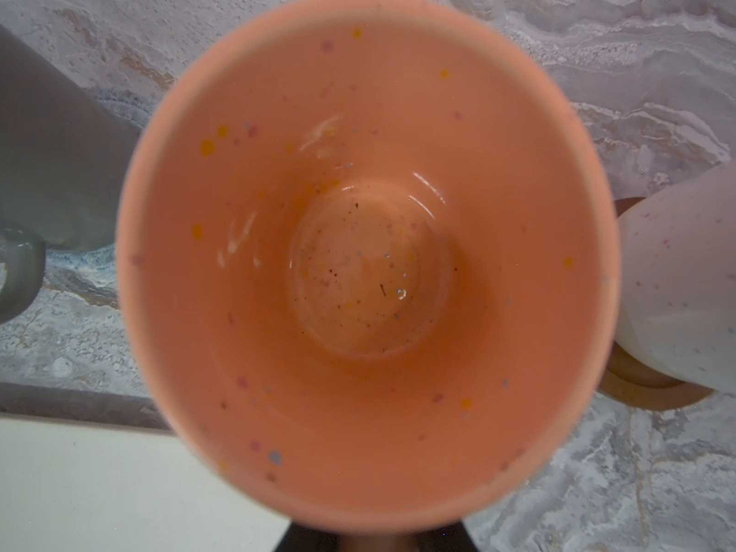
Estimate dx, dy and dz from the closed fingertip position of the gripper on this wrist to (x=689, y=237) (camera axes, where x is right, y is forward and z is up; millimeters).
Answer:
(115, 13, 61)

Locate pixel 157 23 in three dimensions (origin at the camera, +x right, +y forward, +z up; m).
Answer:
(-0.133, 0.197, 0.150)

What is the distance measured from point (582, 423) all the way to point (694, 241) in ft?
0.365

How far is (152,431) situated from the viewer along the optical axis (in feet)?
0.541

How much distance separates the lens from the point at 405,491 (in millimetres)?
61

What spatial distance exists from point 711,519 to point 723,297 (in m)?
0.157

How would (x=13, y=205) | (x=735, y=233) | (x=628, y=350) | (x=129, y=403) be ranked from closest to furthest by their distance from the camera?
(x=735, y=233) → (x=13, y=205) → (x=628, y=350) → (x=129, y=403)

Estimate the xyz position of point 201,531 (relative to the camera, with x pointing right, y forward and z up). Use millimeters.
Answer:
(-85, 164, -123)

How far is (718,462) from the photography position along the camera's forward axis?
17.0 cm

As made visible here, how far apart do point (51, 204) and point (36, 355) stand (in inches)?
3.77

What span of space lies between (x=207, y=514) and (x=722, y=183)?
0.260 meters

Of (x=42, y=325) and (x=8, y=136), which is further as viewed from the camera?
(x=42, y=325)

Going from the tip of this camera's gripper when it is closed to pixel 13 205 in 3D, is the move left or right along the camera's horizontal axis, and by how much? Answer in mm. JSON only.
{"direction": "left", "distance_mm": 138}

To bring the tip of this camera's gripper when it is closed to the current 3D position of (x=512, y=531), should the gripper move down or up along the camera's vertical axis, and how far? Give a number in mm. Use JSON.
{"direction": "down", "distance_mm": 80}

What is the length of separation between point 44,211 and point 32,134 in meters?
0.032

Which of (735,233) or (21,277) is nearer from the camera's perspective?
(735,233)

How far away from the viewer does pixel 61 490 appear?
0.167 metres

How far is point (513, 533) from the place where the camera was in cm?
16.7

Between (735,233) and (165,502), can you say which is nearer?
(735,233)

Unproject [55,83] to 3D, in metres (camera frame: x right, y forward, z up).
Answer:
(-0.126, 0.127, 0.073)

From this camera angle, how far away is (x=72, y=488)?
0.548 ft

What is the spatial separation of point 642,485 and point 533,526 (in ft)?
0.214

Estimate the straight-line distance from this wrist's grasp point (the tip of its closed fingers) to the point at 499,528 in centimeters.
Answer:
12.7

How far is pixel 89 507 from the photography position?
166 mm

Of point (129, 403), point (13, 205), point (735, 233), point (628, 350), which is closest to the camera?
point (735, 233)

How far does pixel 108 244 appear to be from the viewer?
17.7 centimetres

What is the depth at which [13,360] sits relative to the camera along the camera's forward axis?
17.7cm
